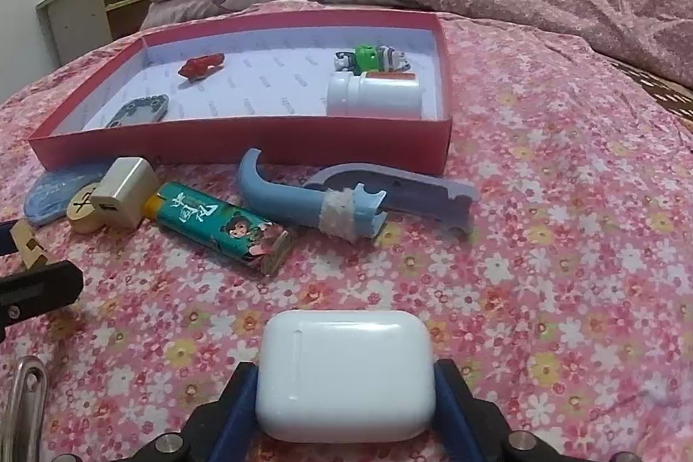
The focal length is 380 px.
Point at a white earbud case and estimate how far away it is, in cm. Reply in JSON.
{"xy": [345, 374], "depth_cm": 10.6}
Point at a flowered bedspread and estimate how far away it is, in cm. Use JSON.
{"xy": [562, 240], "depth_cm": 14.7}
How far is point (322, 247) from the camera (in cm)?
15.7
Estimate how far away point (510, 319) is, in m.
0.13
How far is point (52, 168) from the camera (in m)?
0.20
